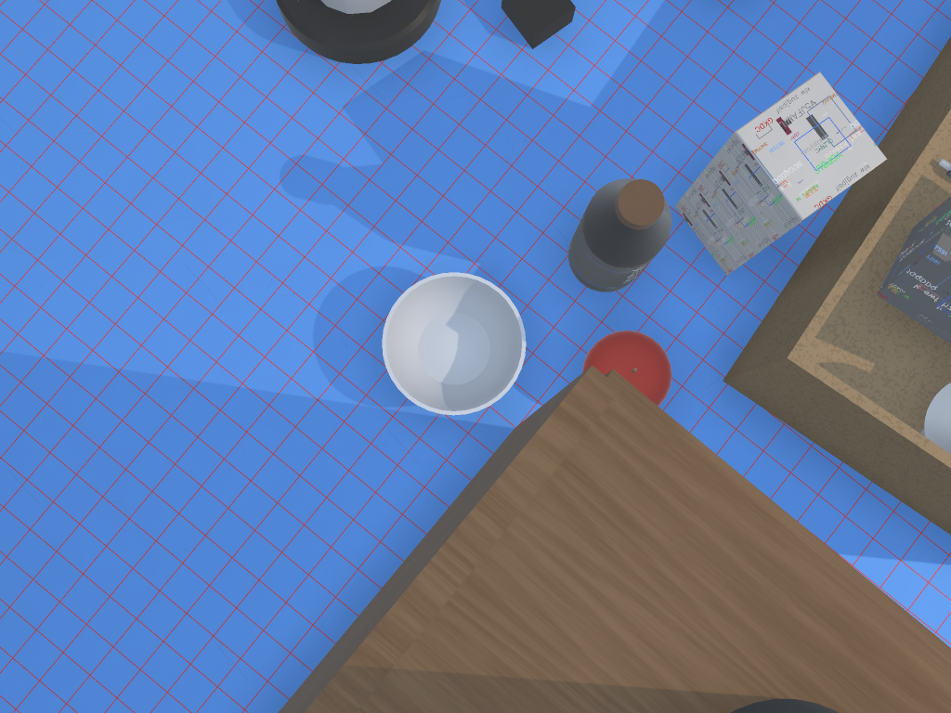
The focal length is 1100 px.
Q: Please work out how wide the bowl seen at (x=453, y=343) is. (Unit: millimeters) Tell me briefly.
A: Looks like 107 millimetres.
Q: Depth check: which is nearer the camera, the box seen at (x=777, y=173) or the bowl seen at (x=453, y=343)? Tell me briefly.
A: It looks like the box is nearer.
Q: Please report the distance between the lens and the bottle seen at (x=619, y=234). (Unit: millimeters) Tell me briefly.
A: Looks like 728 millimetres.
